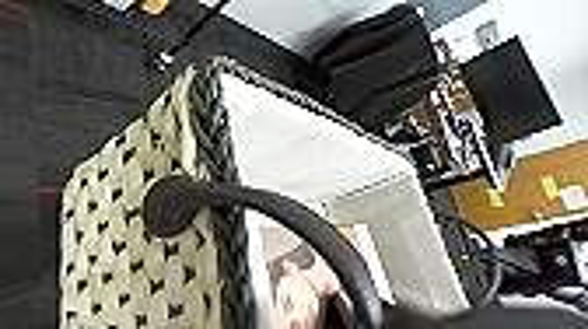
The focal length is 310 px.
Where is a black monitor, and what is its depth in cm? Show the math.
Pixel: (502, 82)
Edges: (487, 54), (528, 136)
Apparent size = sqrt((528 - 487)**2 + (136 - 54)**2) = 92 px
Real size ~ 55.6 cm
Distance from the camera = focal length * real size / apparent size = 310 * 55.6 / 92 = 187.3 cm
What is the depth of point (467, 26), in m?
2.226
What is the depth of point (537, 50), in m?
2.833
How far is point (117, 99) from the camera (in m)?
1.132
